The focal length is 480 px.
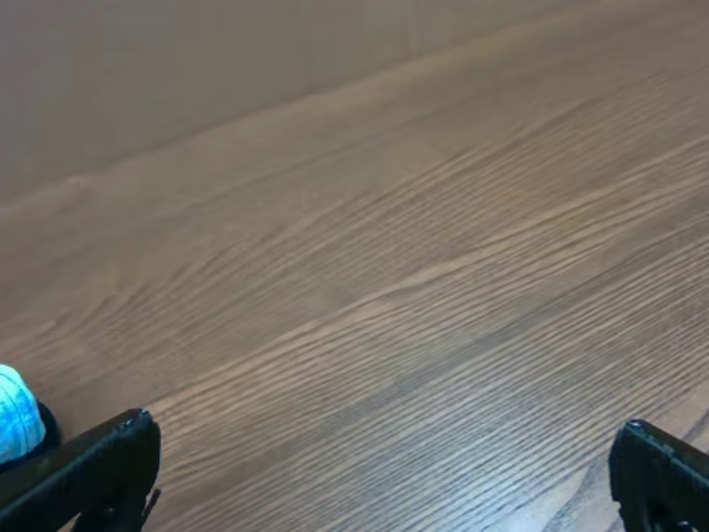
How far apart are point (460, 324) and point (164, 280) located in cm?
23.3

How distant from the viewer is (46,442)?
0.893ft

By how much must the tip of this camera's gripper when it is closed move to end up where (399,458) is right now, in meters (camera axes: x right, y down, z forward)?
(0.017, 0.063, 0.144)

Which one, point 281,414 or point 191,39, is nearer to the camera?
point 281,414

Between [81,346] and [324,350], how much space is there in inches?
6.97

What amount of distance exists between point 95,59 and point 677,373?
0.58 m

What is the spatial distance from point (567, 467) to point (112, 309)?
1.067 feet

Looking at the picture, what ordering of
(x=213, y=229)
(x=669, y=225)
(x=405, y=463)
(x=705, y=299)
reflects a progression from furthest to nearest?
(x=213, y=229) → (x=669, y=225) → (x=705, y=299) → (x=405, y=463)

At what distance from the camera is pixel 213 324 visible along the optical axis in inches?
13.27

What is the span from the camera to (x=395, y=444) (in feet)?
0.80

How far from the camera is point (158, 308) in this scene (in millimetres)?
362

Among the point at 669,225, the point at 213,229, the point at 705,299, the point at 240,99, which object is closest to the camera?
the point at 705,299

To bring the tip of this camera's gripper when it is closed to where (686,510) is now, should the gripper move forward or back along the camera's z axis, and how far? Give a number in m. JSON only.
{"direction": "back", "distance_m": 0.026}

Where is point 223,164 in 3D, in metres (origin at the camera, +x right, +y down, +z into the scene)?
(-0.137, -0.106, 0.516)

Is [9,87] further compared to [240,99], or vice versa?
[240,99]

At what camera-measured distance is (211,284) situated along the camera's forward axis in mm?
371

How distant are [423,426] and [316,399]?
63 millimetres

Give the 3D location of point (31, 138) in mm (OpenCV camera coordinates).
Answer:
(-339, -135, 528)

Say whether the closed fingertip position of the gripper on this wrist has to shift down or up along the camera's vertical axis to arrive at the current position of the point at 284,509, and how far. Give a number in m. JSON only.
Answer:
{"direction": "down", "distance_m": 0.083}

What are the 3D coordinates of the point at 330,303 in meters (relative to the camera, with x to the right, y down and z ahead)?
(-0.016, 0.026, 0.330)

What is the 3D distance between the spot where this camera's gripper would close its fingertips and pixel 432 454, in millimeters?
157

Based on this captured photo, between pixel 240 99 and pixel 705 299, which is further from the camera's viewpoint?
pixel 240 99

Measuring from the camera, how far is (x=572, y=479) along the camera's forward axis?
21.3 centimetres

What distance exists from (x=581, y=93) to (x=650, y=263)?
26.6 cm

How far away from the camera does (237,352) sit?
1.030 feet

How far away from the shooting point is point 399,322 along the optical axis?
30.5 cm

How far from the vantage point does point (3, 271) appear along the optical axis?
17.27 inches
